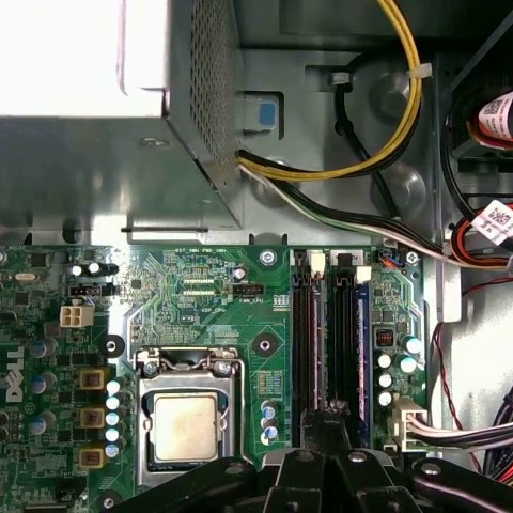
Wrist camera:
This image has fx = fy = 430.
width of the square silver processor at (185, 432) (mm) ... 31
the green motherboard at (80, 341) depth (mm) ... 206
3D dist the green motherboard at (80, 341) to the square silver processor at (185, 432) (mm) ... 68
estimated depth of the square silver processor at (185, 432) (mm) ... 200
